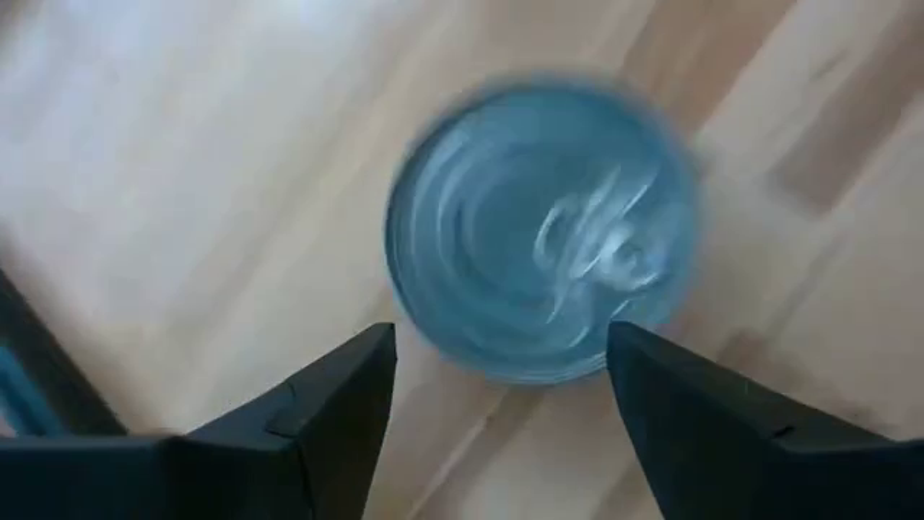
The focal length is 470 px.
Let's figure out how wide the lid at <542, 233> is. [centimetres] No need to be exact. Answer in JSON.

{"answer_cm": 9}

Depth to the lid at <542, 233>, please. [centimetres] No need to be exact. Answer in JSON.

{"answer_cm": 13}

